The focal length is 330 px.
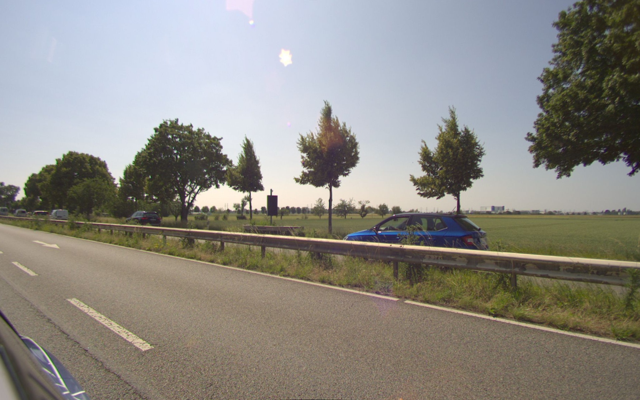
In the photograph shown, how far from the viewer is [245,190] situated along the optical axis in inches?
1324

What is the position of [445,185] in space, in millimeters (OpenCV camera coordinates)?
(7951, -786, 20263)

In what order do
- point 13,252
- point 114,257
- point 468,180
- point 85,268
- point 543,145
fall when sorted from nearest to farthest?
point 85,268 → point 114,257 → point 13,252 → point 543,145 → point 468,180

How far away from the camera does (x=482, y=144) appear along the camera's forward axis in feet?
66.3

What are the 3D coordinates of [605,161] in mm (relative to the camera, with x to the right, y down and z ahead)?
(13896, -1726, 15926)

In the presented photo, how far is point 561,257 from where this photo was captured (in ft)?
15.1

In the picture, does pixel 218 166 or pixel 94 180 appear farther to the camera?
pixel 94 180

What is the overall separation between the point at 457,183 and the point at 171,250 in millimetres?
16465

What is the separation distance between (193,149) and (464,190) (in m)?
27.9

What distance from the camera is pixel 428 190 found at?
19716 millimetres

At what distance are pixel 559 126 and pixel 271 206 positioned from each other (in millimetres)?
17376

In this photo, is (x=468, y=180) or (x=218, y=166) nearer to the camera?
(x=468, y=180)

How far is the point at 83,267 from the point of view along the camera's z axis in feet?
28.0

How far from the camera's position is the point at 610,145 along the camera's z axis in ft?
49.0

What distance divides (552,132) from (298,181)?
55.4 ft

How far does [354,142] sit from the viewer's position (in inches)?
1032

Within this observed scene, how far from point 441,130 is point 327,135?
320 inches

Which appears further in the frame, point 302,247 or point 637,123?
point 637,123

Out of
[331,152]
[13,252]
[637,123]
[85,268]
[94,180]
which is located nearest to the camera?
[85,268]

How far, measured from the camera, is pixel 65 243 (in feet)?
49.5

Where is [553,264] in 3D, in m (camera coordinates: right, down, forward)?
(3.37, 0.90, 4.70)

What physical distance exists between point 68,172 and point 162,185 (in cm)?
4094

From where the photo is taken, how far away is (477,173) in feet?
66.0
